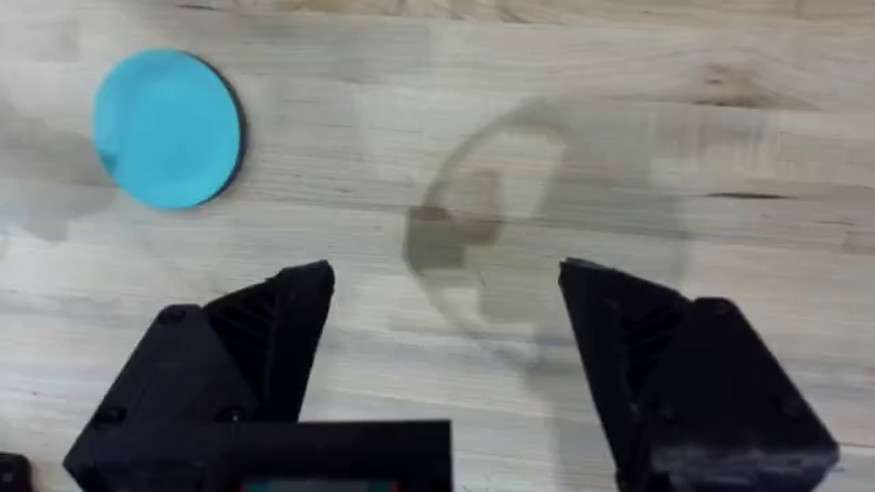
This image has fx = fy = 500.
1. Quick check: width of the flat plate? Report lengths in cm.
11.9 cm
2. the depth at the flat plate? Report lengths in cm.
37.0 cm
